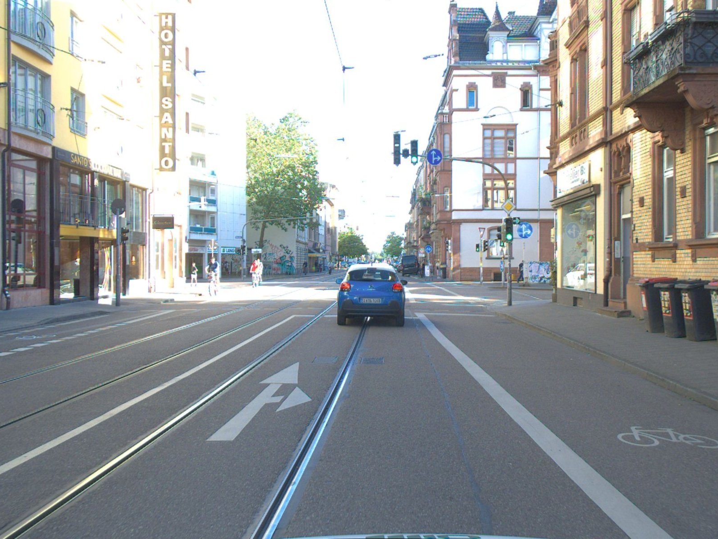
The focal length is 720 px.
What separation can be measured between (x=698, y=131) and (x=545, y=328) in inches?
211

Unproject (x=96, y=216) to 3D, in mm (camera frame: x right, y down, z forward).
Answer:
(-10124, -1957, 28310)

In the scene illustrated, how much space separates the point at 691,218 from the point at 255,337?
926cm

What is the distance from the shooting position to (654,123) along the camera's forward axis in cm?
1490

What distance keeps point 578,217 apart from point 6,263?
18553 mm

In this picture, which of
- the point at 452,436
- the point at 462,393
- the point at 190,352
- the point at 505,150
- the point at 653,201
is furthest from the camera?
the point at 505,150

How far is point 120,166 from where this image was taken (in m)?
31.5

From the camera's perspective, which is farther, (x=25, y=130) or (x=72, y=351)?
(x=25, y=130)

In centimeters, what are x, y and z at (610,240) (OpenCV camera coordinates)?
(696, -76, 1985)

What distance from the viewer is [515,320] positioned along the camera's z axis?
20.2 m

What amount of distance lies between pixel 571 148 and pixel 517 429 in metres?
18.1

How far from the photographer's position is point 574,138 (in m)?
23.2

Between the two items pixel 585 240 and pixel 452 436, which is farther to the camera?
pixel 585 240

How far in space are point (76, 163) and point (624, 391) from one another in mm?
23383

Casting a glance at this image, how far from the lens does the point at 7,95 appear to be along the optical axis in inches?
882

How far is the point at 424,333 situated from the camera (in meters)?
15.8

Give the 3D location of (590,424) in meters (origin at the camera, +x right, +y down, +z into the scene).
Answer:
(2.25, 1.44, 6.99)

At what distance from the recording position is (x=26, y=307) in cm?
2329

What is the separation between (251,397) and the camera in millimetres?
8381

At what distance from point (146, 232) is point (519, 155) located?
34.2m

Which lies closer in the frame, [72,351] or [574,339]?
[72,351]

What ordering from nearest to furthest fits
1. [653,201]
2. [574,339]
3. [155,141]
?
[574,339] < [653,201] < [155,141]

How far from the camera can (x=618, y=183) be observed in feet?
64.4
